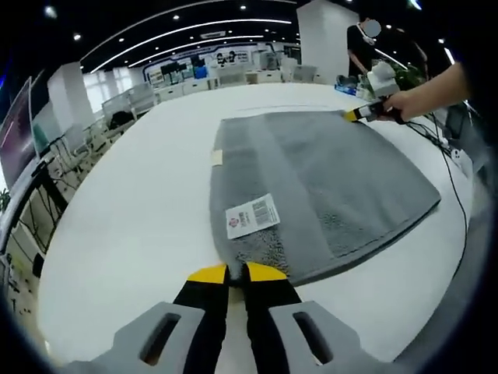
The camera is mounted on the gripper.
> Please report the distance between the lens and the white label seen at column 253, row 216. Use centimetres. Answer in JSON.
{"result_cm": 15.2}
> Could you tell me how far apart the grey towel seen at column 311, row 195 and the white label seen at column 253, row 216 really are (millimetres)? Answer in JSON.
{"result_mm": 66}
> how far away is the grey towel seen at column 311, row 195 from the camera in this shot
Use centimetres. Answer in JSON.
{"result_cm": 16.3}
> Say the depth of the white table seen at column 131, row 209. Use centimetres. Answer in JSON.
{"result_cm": 18.6}
